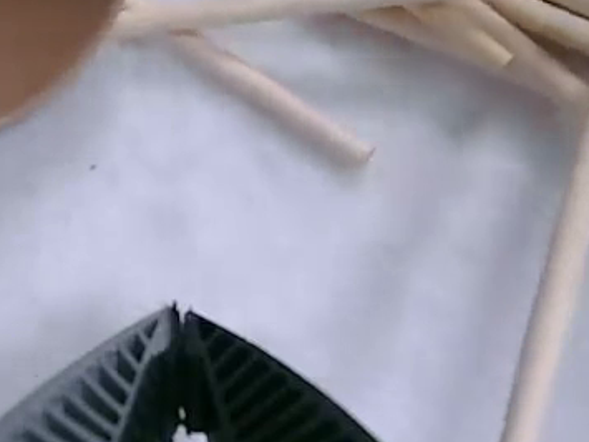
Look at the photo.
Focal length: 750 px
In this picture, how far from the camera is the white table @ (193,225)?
Seen from the camera, the white table @ (193,225) lies at a depth of 15.1 centimetres.

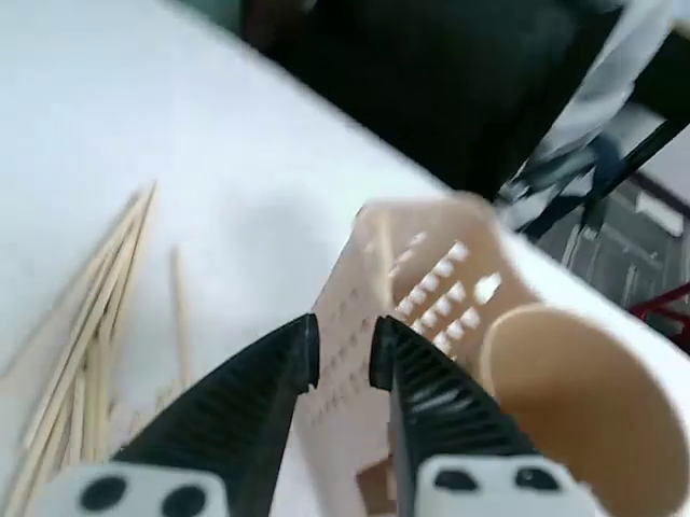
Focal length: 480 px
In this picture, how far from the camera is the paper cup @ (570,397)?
Seen from the camera, the paper cup @ (570,397) lies at a depth of 19.4 centimetres.

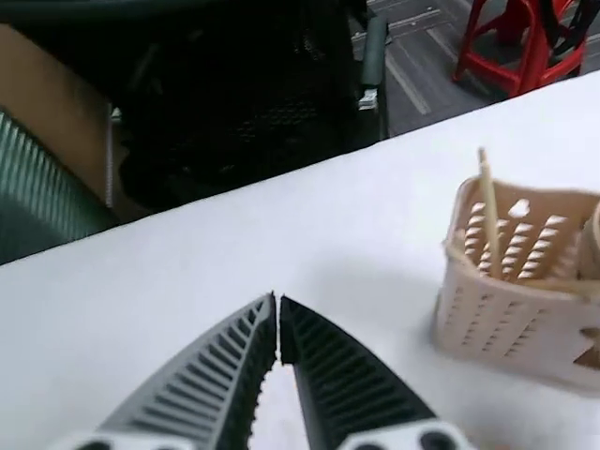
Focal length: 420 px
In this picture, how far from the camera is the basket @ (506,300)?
Seen from the camera, the basket @ (506,300) lies at a depth of 25.1 centimetres.

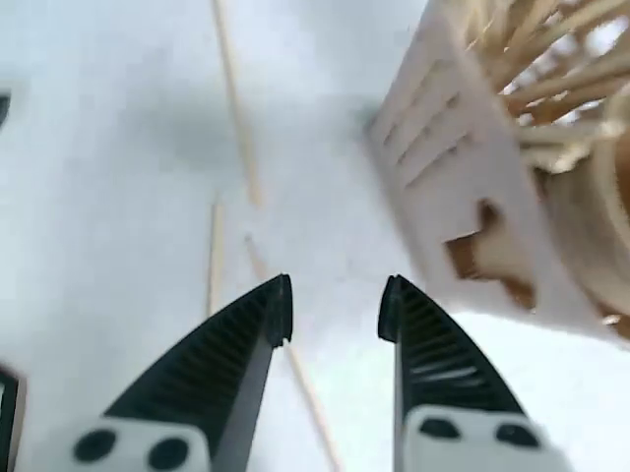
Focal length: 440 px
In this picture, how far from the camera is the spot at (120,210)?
Seen from the camera, the spot at (120,210) lies at a depth of 28.4 centimetres.

